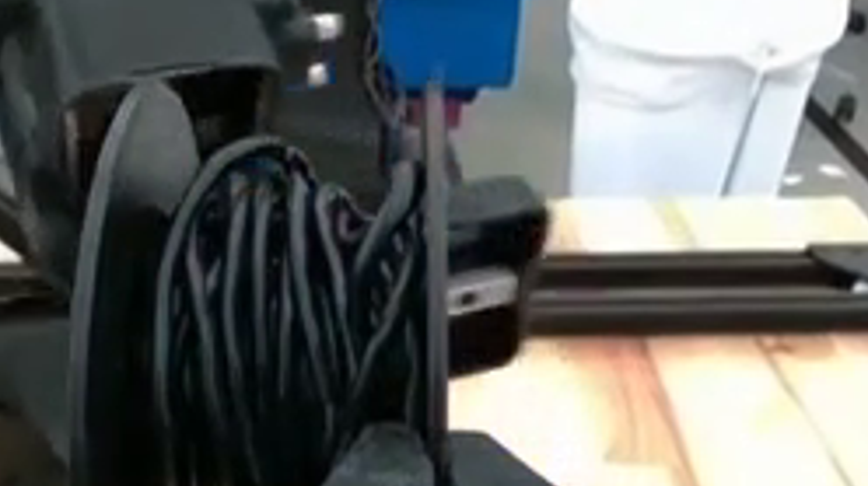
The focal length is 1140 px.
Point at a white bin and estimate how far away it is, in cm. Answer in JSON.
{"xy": [708, 29], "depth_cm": 171.4}
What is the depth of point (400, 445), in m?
0.099
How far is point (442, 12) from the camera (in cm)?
204.6
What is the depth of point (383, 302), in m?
0.122
